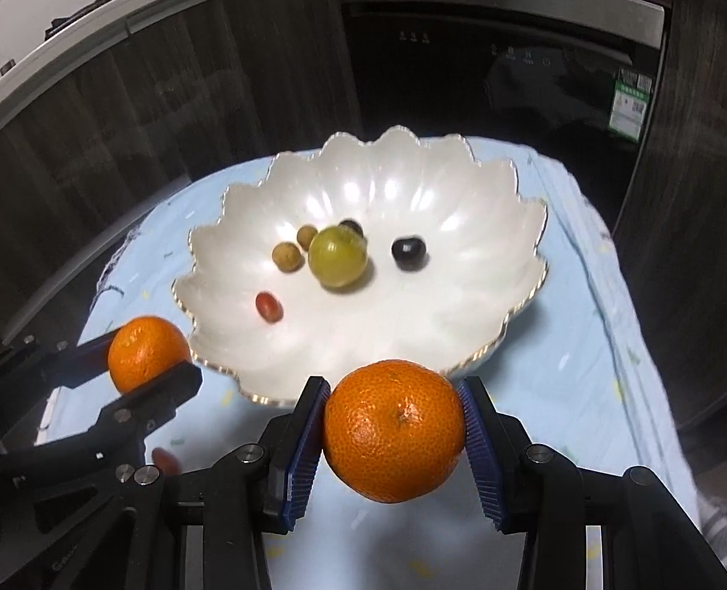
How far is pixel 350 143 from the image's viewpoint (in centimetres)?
34.8

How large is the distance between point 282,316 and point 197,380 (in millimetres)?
150

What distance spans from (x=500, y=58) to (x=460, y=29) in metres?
0.079

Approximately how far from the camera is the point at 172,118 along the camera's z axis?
544 mm

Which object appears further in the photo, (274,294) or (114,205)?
(114,205)

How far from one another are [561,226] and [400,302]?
0.567 ft

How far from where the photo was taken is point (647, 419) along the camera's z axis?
6.88 inches

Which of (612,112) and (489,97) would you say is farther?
(489,97)

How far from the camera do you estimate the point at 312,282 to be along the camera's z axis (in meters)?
0.311

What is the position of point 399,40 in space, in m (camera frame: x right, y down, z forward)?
(0.053, -0.441, 0.512)

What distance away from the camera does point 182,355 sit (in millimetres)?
150

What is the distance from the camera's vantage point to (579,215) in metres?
0.302

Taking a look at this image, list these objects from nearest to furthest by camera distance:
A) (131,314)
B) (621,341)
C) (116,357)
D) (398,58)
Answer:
(116,357)
(621,341)
(131,314)
(398,58)

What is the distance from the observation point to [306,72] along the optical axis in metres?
0.650

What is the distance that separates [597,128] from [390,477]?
1.499 feet

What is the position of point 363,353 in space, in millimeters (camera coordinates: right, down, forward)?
(0, 42, 258)

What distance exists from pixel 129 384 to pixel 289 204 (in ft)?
0.848

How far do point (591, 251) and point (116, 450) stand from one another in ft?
1.145

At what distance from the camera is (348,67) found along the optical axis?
2.198 ft

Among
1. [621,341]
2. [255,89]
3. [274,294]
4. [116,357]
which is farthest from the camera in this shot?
[255,89]

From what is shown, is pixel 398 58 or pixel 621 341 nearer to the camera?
pixel 621 341

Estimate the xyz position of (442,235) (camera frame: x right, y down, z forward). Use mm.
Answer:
(70, -53, 313)

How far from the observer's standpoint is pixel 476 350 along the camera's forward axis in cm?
19.0
